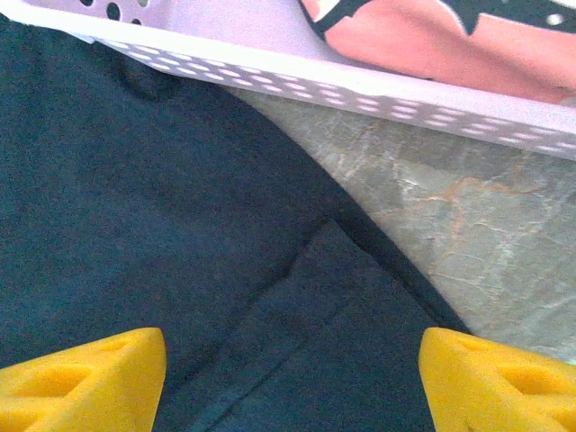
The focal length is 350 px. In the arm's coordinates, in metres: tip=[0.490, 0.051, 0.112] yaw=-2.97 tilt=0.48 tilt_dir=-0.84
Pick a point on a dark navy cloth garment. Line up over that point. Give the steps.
Dark navy cloth garment: pixel (160, 207)
Going straight down, the gripper lands at: (339, 272)
Offset right in the picture ≈ -0.101 m
Offset up in the picture ≈ 0.033 m
Picture right, in the arm's axes = (cos(yaw), sin(yaw)) = (cos(-2.97), sin(-2.97)) = (-0.985, -0.171)
Picture up, in the arm's axes = (-sin(yaw), cos(yaw)) = (0.171, -0.985)
Move = offset right × picture right + offset up × picture up = -0.101 × (-0.985, -0.171) + 0.033 × (0.171, -0.985) = (0.105, -0.015) m
Target = tip + move = (0.490, 0.051) + (0.105, -0.015) = (0.595, 0.036) m
Distance to move = √(0.105² + (-0.015)²) = 0.106 m
Lined up before the move (within 0.02 m)? 0.106 ≥ 0.02, so no
